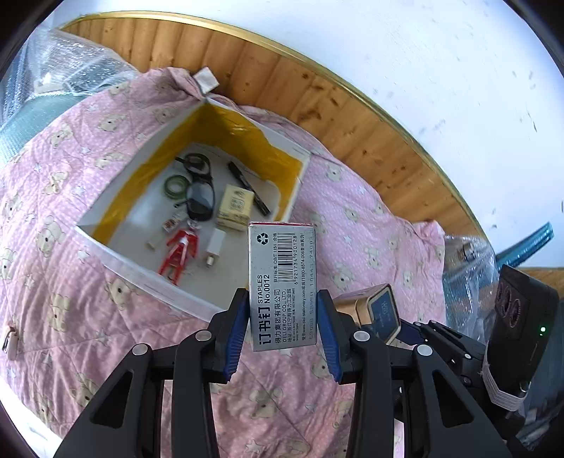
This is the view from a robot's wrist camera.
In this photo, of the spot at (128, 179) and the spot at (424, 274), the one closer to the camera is the spot at (128, 179).
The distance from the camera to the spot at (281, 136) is 13.8 in.
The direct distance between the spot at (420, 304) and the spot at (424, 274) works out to 4.8 in.
